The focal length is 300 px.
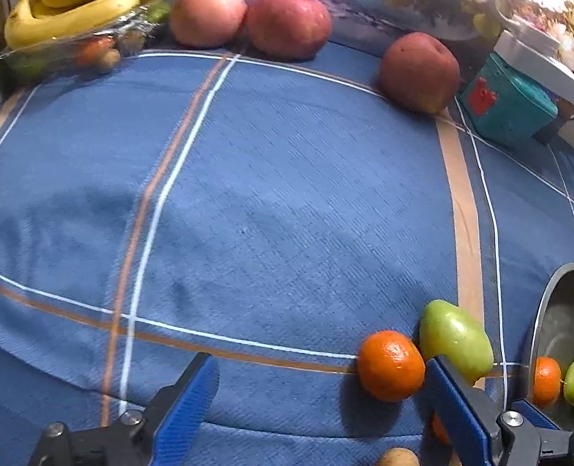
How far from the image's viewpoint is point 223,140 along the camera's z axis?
0.193m

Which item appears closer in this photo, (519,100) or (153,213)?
(153,213)

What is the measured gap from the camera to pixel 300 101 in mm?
220

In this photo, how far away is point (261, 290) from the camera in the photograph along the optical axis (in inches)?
6.06

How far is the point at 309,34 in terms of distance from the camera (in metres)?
0.221

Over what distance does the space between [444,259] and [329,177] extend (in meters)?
0.093

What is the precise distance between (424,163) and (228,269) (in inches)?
6.57

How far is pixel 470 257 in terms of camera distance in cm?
18.4

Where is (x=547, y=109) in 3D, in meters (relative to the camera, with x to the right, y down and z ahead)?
(0.256, -0.140, 0.201)

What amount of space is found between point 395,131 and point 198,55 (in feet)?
0.610

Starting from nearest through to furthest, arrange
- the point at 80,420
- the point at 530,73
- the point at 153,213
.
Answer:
1. the point at 80,420
2. the point at 153,213
3. the point at 530,73

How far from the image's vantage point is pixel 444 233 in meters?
0.188

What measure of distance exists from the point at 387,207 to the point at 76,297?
0.196m

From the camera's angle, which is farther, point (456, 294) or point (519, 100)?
point (519, 100)

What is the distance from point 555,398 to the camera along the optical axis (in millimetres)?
120

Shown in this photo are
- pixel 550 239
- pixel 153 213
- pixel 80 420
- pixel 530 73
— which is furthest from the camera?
pixel 550 239

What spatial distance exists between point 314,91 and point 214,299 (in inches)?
7.15

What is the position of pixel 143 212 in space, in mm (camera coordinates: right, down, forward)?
(-84, -14, 162)

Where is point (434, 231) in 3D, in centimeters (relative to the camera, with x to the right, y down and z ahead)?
(9.9, -0.3, 18.7)

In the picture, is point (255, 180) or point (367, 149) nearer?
point (255, 180)

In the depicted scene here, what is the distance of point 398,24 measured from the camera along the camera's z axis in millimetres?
252

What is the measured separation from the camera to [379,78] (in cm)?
24.4

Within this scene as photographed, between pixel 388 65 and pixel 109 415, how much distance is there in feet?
1.033
